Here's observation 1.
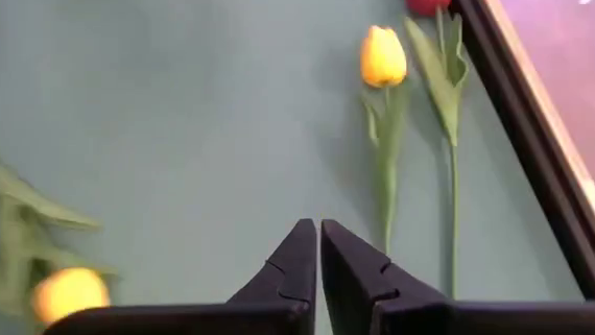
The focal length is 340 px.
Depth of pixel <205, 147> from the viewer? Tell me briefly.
Maybe 26.9 cm.
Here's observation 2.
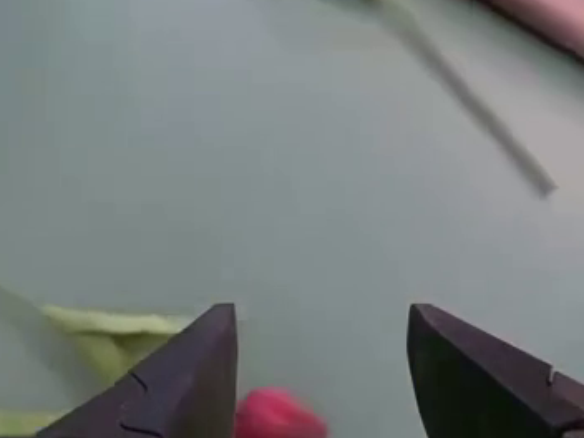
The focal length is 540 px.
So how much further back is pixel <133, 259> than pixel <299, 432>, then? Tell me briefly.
Around 5.5 cm, I think.
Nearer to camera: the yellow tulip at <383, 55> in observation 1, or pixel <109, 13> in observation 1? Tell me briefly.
The yellow tulip at <383, 55> in observation 1.
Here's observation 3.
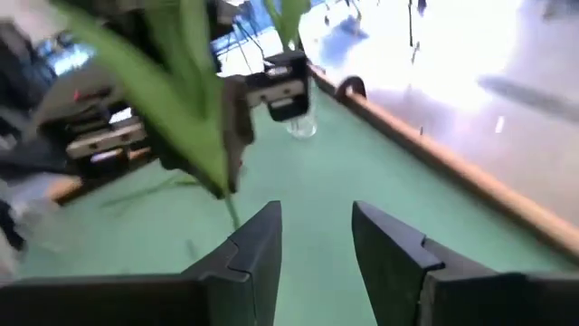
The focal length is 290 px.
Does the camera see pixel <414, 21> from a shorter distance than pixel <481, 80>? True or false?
False.
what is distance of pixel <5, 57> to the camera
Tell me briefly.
Approximately 165.9 cm.
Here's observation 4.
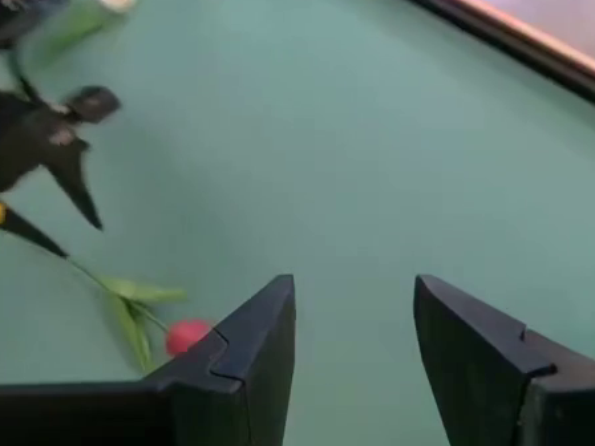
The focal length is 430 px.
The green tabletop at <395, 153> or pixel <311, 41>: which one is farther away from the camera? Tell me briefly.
pixel <311, 41>
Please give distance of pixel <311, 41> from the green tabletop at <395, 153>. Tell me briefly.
Around 17.8 cm, point to point.
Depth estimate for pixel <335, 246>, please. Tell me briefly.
Close to 37.3 cm.
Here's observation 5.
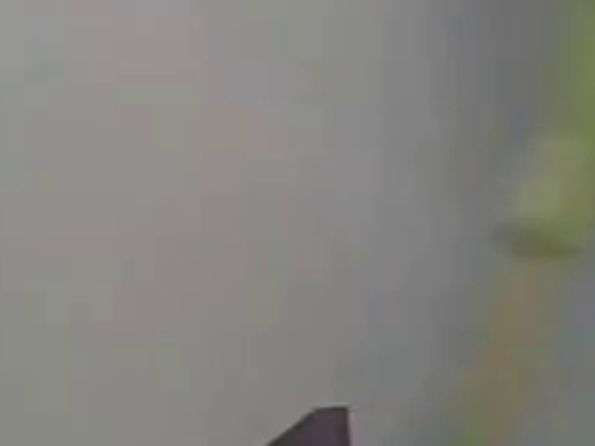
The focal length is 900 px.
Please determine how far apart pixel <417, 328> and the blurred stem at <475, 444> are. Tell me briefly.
Roughly 1.9 cm.
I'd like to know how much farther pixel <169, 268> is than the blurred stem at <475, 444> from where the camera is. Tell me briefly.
About 2.0 cm.
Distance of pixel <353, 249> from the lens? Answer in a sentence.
The depth is 13.7 cm.
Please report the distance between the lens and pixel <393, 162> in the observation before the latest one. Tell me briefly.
Approximately 39.0 cm.
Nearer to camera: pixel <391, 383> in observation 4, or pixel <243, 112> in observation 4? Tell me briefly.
Pixel <391, 383> in observation 4, I think.
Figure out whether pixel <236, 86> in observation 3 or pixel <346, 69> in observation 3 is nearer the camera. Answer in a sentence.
Pixel <236, 86> in observation 3 is the nearer one.
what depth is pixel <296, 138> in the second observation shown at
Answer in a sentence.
It's 34.9 cm away.
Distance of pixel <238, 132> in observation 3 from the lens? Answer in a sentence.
Pixel <238, 132> in observation 3 sits about 20.8 cm away.
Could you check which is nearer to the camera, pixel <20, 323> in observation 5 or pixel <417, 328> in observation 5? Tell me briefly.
Pixel <417, 328> in observation 5, I think.
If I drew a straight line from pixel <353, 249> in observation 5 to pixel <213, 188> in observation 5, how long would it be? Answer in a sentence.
The distance is about 2.5 cm.
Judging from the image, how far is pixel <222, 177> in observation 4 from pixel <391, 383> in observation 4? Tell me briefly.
approx 24.9 cm
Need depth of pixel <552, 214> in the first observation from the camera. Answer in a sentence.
The depth is 23.3 cm.
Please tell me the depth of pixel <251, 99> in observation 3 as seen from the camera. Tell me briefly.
Close to 22.1 cm.
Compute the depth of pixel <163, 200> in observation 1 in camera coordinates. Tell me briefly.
Looks like 25.7 cm.
